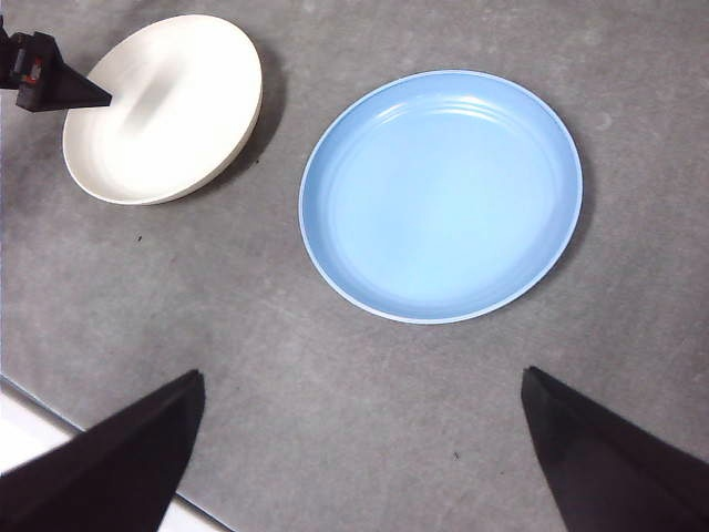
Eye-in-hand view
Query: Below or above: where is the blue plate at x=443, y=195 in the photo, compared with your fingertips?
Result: Above.
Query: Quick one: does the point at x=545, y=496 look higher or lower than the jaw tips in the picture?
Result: Lower.
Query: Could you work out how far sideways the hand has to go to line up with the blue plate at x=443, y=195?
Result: Right: 6.0 cm.
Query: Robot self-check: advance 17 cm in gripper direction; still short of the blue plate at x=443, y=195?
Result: Yes.
